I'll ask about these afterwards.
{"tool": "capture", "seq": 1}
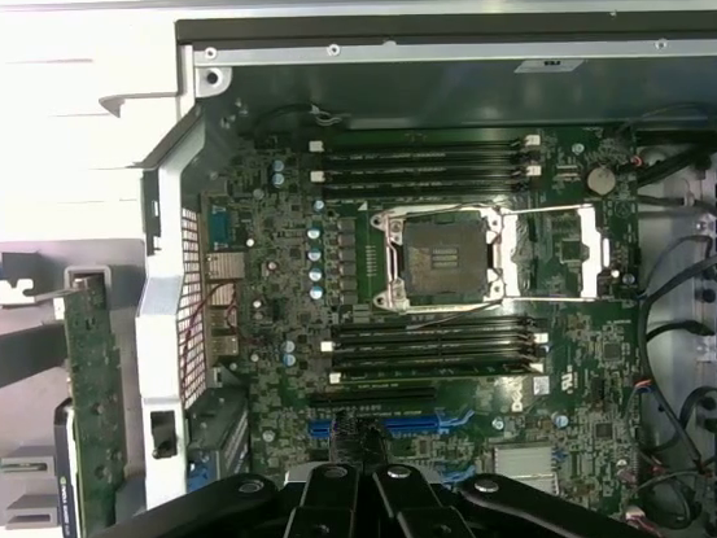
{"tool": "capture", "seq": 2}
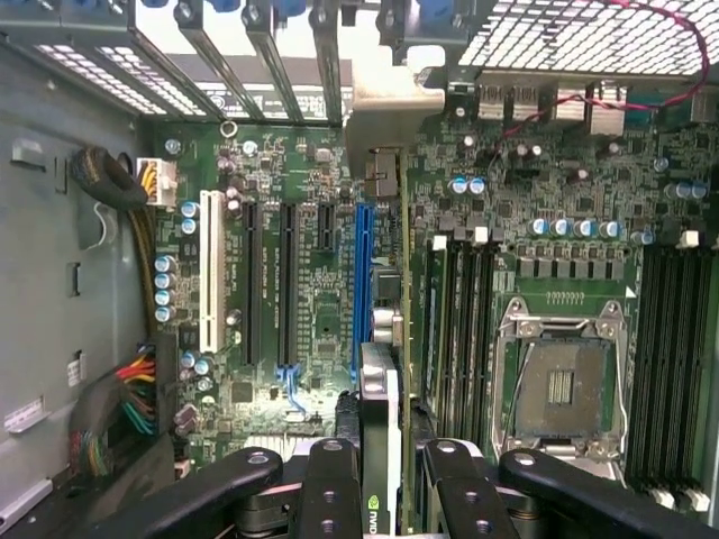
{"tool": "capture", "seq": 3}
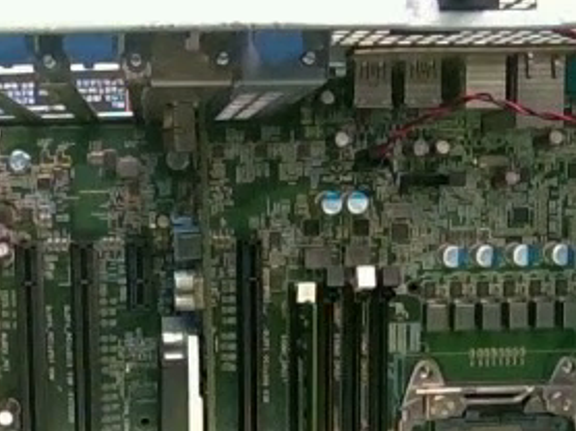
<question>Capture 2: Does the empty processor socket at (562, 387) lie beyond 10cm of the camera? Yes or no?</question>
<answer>Yes.</answer>
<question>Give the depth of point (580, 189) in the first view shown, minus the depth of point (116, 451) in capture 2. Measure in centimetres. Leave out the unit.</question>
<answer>17.3</answer>
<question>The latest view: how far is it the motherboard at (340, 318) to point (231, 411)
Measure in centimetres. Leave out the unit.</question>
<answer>5.4</answer>
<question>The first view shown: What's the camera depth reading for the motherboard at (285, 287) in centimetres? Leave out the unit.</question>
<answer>35.5</answer>
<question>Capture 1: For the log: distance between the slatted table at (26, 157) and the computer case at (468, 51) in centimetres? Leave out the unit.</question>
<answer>32.3</answer>
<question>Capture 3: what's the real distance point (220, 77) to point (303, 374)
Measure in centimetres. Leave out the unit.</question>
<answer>14.8</answer>
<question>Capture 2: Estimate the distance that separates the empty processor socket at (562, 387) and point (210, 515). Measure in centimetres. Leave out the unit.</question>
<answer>22.5</answer>
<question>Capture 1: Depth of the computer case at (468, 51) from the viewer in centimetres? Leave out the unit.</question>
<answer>21.5</answer>
